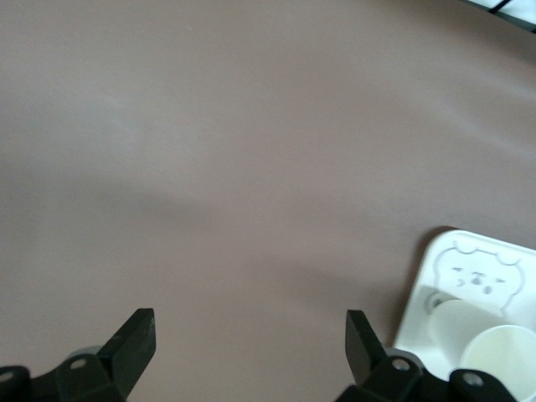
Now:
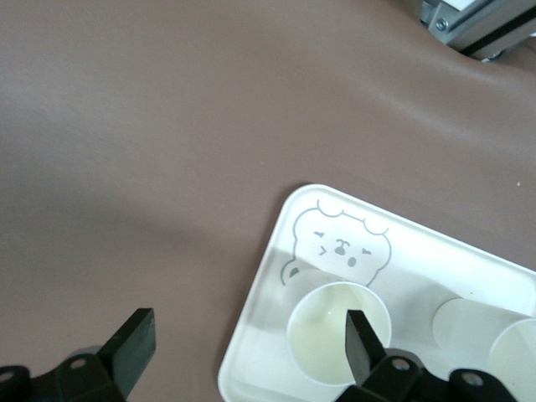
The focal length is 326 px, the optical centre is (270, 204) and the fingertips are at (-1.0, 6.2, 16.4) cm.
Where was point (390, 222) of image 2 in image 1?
[523, 254]
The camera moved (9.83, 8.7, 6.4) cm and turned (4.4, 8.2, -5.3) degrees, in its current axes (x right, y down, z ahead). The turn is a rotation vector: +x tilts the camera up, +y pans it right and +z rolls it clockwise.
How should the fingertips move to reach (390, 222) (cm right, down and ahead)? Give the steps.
In image 1: (523, 254)
Lens distortion: small
With the camera's turn undone = (523, 254) rotated by (-4.4, -8.2, 5.3) degrees = (453, 294)
Parallax in y = 294 − 222 = 72 px
Pixels from centre = 294 − 204 = 90 px
Depth = (focal length × move down − pixels from centre × move ahead) ÷ parallax = (326 × 8.7 − 90 × 6.4) ÷ 72 = (2836.2 − 576) ÷ 72 = 2260.2 ÷ 72 = 31.4 cm
Right of the camera = (x − centre x) × depth ÷ focal length = (390 − 270) × 31.4 ÷ 326 = 11.6 cm
Down from the camera = (y − centre y) × depth ÷ focal length = (222 − 204) × 31.4 ÷ 326 = 1.7 cm
From the fingertips = (right, down, depth) − fingertips = (11.6, 1.7, 31.4) − (-1.0, 6.2, 16.4) = (12.6, -4.5, 15.0) cm
Between the fingers? no
